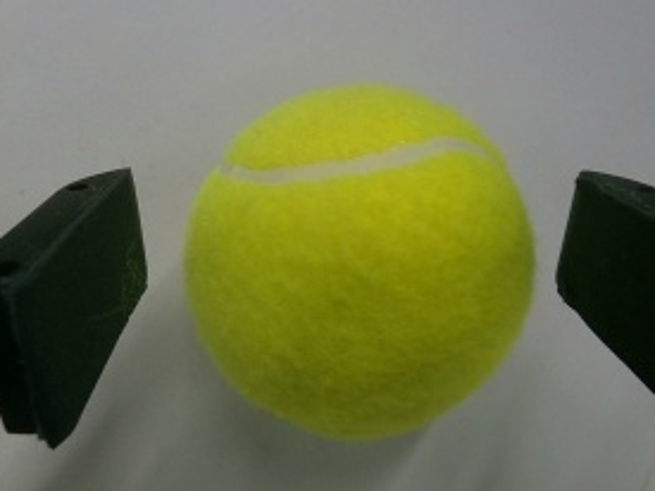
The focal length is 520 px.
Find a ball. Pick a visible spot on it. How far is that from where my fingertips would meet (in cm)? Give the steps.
Where the fingertips would meet: at (341, 220), depth: about 10.8 cm
Ball: at (363, 258), depth: about 7.2 cm
Forward = object depth - fingertip depth = 7.2 - 10.8 = -3.6 cm
Right of the fingertips: about 0.1 cm
Down from the fingertips: about 0.7 cm
Total distance = sqrt(forward^2 + right^2 + down^2) = sqrt((-3.6)^2 + 0.1^2 + 0.7^2) = 3.7 cm
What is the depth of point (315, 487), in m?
0.118
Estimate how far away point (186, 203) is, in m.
0.134
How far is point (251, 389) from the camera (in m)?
0.086
